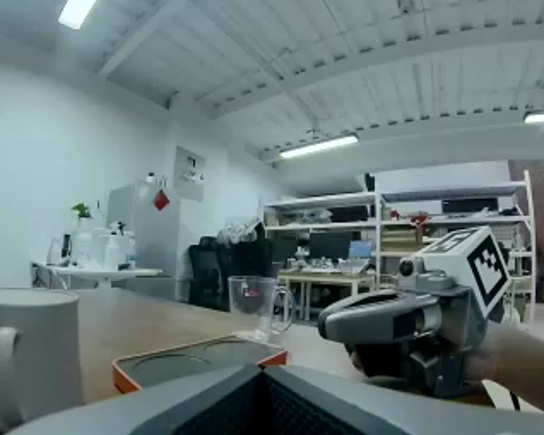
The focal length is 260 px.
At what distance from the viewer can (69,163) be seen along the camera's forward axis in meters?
2.111

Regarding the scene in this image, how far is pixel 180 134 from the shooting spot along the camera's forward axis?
10.405ft

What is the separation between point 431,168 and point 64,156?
5.278m

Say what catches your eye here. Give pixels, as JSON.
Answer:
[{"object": "white mug", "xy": [24, 357]}]

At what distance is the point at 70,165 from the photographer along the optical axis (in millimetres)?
2127

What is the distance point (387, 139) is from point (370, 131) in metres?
0.301

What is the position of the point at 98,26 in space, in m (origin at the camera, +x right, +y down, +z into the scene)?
(-1.642, -1.922, 1.932)

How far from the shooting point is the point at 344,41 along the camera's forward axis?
7.689 ft

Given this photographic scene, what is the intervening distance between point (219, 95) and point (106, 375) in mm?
3640

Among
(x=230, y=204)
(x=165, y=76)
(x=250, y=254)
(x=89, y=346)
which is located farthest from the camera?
(x=230, y=204)

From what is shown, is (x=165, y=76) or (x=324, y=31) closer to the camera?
(x=324, y=31)

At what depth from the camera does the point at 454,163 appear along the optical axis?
12.207 feet

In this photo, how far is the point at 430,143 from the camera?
12.776 ft

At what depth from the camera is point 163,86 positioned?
304.5cm

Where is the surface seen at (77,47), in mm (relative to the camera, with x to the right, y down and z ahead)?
(-2028, -1896, 2110)

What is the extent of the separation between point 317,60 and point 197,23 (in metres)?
1.300

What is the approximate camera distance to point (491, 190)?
11.354 ft

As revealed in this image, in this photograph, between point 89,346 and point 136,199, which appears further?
point 136,199
